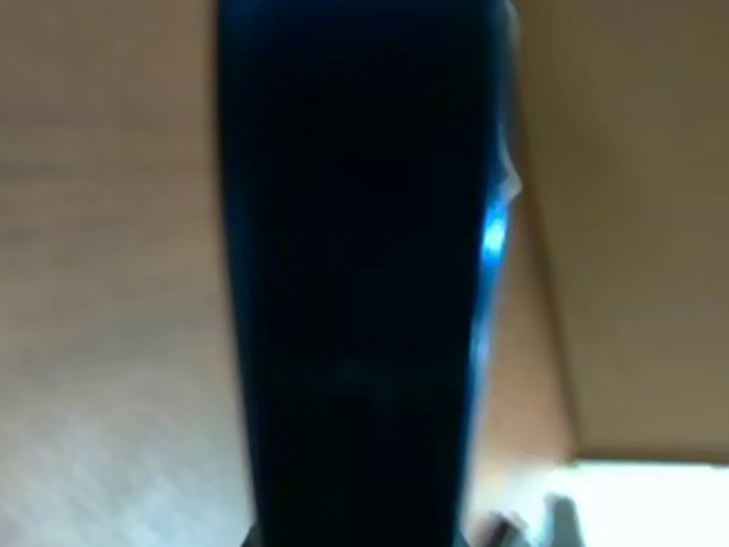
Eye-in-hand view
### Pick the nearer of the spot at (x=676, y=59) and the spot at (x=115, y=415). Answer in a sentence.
Pretty sure it's the spot at (x=115, y=415).

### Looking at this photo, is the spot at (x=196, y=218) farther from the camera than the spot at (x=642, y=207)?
No.

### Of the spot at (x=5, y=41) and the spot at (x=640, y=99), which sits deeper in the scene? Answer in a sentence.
I'd go with the spot at (x=640, y=99).

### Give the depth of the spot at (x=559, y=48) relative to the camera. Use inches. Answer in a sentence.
I'd estimate 33.4 inches.

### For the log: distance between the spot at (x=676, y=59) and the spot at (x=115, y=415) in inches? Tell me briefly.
Roughly 28.3 inches in a straight line.

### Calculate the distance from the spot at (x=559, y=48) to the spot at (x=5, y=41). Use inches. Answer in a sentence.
My estimate is 28.1 inches.

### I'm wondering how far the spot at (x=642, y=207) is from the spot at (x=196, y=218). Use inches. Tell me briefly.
About 24.7 inches.

